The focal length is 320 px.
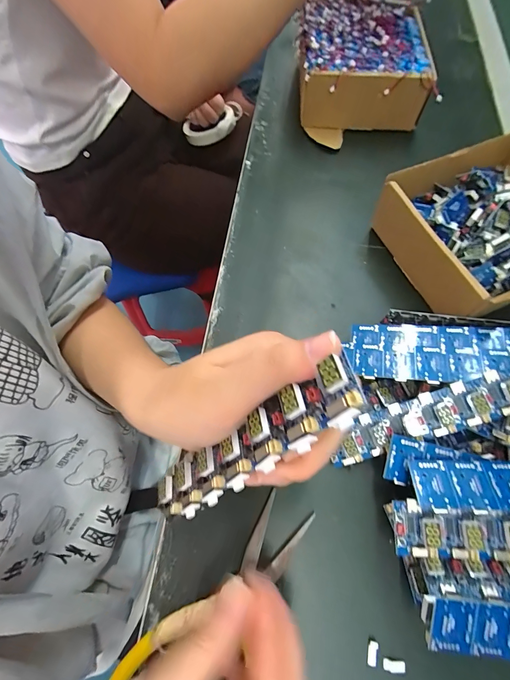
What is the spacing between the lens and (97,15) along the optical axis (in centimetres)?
34.3

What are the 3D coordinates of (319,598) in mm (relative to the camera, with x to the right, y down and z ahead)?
(43, 170, 195)

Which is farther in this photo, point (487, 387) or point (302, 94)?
point (302, 94)

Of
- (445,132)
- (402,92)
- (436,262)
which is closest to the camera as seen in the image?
(436,262)

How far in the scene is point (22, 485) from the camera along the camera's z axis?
23.3 centimetres

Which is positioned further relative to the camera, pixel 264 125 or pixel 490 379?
pixel 264 125

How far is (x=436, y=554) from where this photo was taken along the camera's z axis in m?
0.163

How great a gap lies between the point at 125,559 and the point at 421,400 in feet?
1.191

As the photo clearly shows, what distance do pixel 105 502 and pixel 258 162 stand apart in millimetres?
398

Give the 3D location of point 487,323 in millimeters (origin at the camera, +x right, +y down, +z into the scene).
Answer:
(178, -11, 236)

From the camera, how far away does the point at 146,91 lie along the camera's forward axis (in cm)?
37.2

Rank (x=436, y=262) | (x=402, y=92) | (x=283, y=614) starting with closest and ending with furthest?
(x=283, y=614) → (x=436, y=262) → (x=402, y=92)

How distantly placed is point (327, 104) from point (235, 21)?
358mm

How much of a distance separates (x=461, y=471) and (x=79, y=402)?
26.8 centimetres

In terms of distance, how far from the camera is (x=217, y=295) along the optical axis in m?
0.292

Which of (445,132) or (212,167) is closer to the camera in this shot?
(445,132)

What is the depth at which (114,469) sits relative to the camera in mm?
299

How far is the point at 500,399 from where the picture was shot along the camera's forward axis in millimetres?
195

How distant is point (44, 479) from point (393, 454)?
26.4 centimetres

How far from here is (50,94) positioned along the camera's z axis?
471mm

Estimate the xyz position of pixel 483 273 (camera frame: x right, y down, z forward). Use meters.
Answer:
(0.186, -0.053, 0.253)

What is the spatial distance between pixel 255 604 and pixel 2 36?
612 millimetres

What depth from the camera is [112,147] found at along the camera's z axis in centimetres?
56.8
